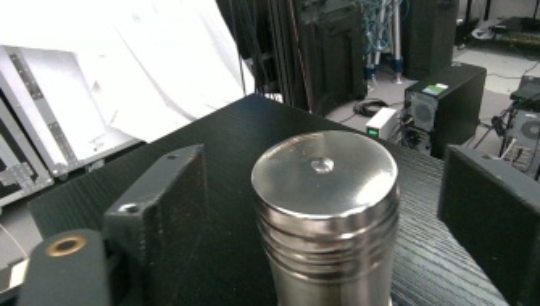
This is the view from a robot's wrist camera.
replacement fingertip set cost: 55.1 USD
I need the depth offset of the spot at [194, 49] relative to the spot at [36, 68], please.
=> Approx. 0.283 m.
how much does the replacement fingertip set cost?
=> The replacement fingertip set costs 55.1 USD.
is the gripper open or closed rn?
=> Open
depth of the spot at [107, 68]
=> Approx. 1.589 m.
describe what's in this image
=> A shiny metal cylinder with ridges near its top stands on a black table between two dark gripper fingers, with white fabric and computer equipment in the background.
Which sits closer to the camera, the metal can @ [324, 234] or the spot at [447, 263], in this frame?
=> The metal can @ [324, 234].
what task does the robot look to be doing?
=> Probably grasping the metal cylinder
